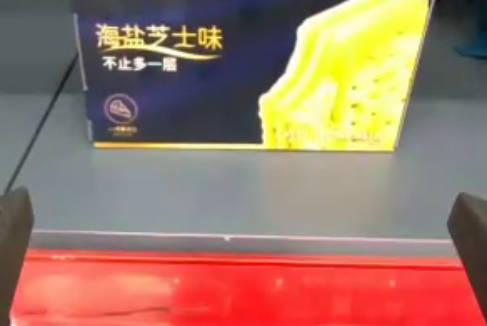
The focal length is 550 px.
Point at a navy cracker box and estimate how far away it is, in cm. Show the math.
Position in the image: (251, 25)
Edges: (77, 37), (422, 37)
Span in the image = 422 - 77 = 345 px
Actual span ≈ 17.6 cm
Depth = focal length · actual span / span in the image = 550 · 17.6 / 345 = 28.1 cm
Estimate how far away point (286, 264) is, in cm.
24.8
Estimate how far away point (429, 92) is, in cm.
37.0
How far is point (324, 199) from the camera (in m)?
0.28
